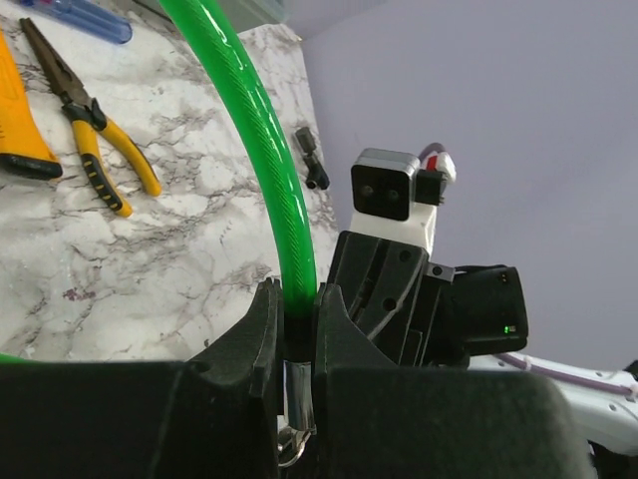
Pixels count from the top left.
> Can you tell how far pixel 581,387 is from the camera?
The image puts pixel 581,387 at a depth of 355 millimeters.
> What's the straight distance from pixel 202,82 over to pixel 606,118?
Measured in 3D, the distance from pixel 202,82 to pixel 606,118 is 666 millimeters.
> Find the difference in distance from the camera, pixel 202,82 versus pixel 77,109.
The depth offset of pixel 202,82 relative to pixel 77,109 is 185 millimeters.
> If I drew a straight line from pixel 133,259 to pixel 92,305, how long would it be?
Straight-line distance, pixel 133,259 to pixel 92,305: 56 millimeters.
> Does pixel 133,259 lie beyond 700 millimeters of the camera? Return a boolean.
false
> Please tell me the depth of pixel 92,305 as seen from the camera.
Relative to the camera, pixel 92,305 sits at a depth of 302 millimeters.
